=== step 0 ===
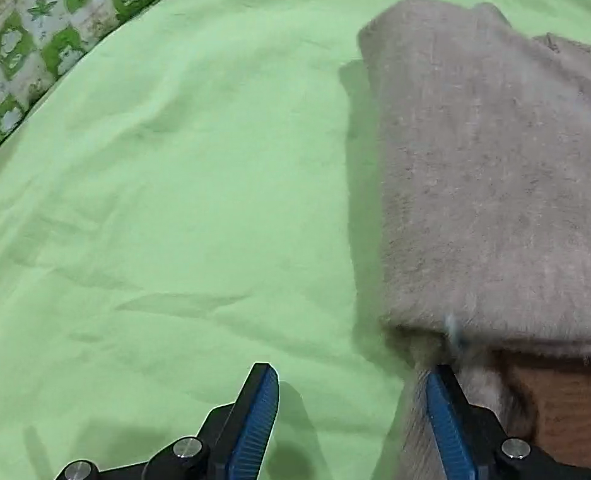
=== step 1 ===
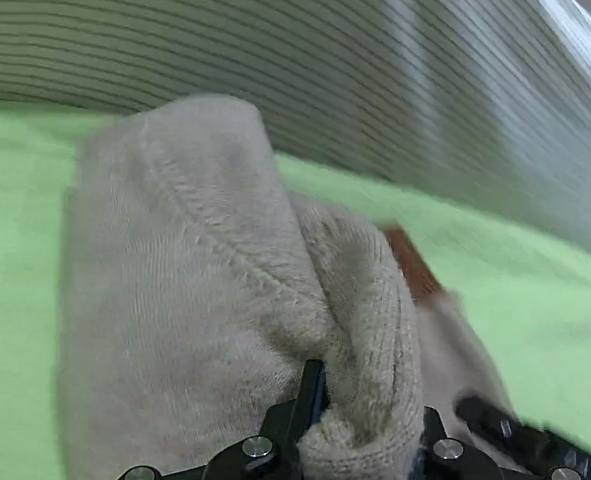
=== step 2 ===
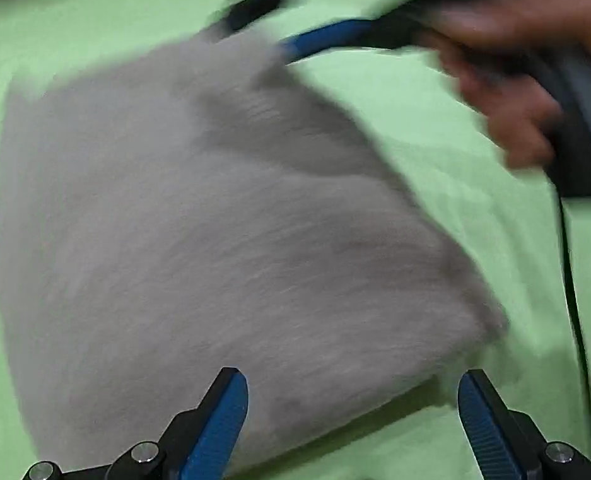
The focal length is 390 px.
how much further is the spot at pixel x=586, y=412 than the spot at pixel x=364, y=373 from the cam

1.1 in

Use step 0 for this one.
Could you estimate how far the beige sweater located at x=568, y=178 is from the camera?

4.7 in

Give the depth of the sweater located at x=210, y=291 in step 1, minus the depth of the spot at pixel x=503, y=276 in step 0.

1.9 in

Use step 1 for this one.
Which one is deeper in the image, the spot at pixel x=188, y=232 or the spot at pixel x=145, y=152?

The spot at pixel x=145, y=152

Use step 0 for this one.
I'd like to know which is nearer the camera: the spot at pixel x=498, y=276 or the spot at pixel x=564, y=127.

The spot at pixel x=498, y=276

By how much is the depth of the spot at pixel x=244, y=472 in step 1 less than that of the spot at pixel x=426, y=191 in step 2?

6.2 in

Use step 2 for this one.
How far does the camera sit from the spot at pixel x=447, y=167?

9.4 in

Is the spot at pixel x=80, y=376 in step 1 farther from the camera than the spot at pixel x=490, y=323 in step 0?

Yes

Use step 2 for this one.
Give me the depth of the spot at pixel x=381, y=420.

6.7 in

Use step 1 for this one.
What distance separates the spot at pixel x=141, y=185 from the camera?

7.2 in

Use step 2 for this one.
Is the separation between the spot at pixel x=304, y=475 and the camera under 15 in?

Yes

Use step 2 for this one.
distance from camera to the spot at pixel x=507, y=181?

9.3 in

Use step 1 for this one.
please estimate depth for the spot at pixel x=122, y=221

7.2 in

